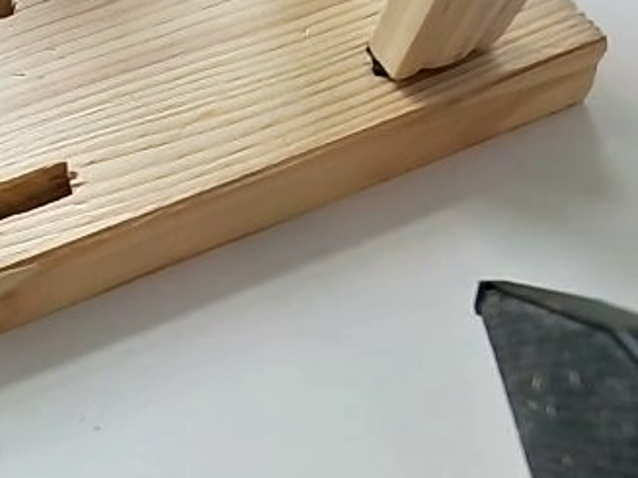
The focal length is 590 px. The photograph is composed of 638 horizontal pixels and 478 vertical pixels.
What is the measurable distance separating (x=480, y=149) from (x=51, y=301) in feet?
0.463

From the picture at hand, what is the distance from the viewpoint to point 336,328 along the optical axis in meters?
0.166

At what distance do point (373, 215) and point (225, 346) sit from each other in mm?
61

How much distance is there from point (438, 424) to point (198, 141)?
102 mm

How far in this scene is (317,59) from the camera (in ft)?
0.612

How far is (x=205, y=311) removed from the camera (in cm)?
17.0

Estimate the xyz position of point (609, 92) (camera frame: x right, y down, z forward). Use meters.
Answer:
(0.095, -0.048, 0.209)

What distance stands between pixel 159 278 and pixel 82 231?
0.028 m

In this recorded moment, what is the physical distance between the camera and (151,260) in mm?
172

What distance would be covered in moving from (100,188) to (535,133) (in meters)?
0.138

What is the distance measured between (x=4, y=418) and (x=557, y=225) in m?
0.167

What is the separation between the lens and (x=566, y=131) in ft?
0.660

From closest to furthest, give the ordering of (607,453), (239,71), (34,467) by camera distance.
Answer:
(607,453) → (34,467) → (239,71)

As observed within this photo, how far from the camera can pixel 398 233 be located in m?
0.182

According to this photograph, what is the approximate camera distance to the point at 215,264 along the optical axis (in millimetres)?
178

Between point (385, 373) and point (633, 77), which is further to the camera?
point (633, 77)

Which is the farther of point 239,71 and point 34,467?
point 239,71

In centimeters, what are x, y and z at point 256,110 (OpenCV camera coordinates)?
(-1.9, -3.8, 17.7)

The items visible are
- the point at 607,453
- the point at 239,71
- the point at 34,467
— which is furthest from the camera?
the point at 239,71

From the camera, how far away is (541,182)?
0.191m

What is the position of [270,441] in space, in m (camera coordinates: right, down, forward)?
(-0.013, 0.053, 0.150)

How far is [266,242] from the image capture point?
0.595 ft

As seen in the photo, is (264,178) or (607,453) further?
(264,178)
